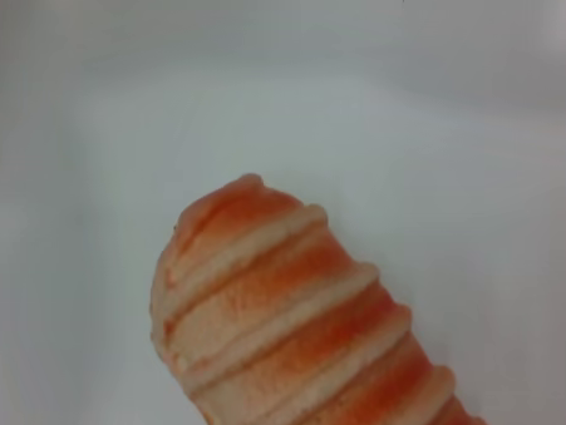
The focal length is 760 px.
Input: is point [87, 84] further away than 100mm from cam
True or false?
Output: true
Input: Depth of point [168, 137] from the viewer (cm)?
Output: It's 26.3cm away.
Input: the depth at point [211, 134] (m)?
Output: Somewhere near 0.265m.
